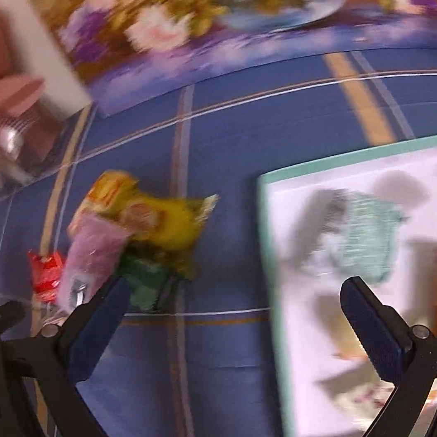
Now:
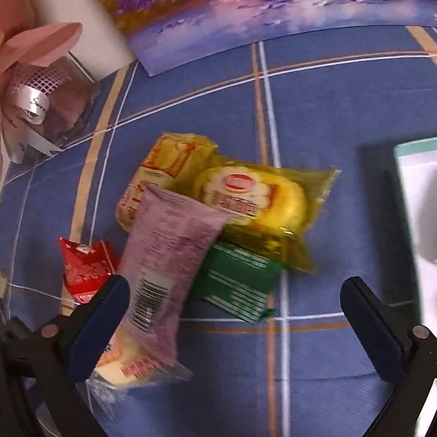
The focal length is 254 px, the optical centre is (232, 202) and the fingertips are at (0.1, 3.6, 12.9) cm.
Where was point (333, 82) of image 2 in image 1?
[241, 118]
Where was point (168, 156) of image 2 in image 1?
[103, 190]
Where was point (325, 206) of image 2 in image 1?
[210, 226]
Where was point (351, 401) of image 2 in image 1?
[237, 390]
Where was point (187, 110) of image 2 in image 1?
[128, 149]
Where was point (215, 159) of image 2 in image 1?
[134, 191]
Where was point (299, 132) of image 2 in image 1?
[203, 165]
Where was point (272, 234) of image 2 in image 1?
[163, 248]
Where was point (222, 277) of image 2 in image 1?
[131, 280]
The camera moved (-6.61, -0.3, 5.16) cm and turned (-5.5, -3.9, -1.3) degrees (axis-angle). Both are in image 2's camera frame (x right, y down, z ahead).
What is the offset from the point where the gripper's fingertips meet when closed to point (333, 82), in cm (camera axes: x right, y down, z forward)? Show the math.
Match in image 1: (241, 118)
Lens distortion: too large to triangulate
Depth ≈ 20.7 cm
Right of the camera ≈ 9.6 cm
Down from the camera ≈ -11.3 cm
From the fingertips = (right, down, depth) - fingertips = (9.6, -11.3, 20.7) - (0.1, 3.6, 12.9) = (9.5, -14.9, 7.8) cm
Is that point where the fingertips would close? no
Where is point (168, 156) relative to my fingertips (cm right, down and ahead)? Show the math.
Match in image 1: (103, 190)
Lens distortion: too large to triangulate
Depth ≈ 19.3 cm
Right of the camera = (x - centre x) * depth / focal length = (168 - 232) * 19.3 / 254 = -4.9 cm
Down from the camera = (y - centre y) * depth / focal length = (156 - 202) * 19.3 / 254 = -3.5 cm
From the fingertips = (right, down, depth) - fingertips = (-4.9, -3.5, 19.3) - (0.1, 3.6, 12.9) = (-5.0, -7.1, 6.4) cm
Is that point where the fingertips would close? no
